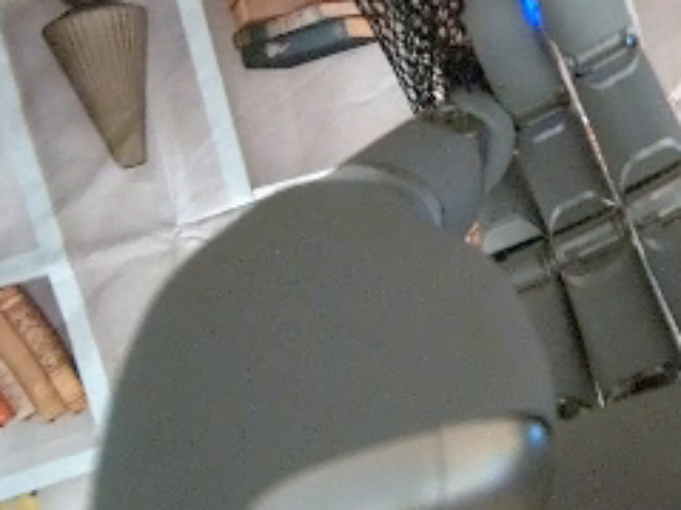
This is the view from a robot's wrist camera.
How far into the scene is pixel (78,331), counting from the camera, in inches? 23.6 inches
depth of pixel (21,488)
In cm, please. 62.4 centimeters
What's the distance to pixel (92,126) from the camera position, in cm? 57.6 centimeters
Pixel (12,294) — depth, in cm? 60.2 centimeters
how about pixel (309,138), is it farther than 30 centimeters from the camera Yes
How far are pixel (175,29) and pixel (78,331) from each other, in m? 0.239 meters
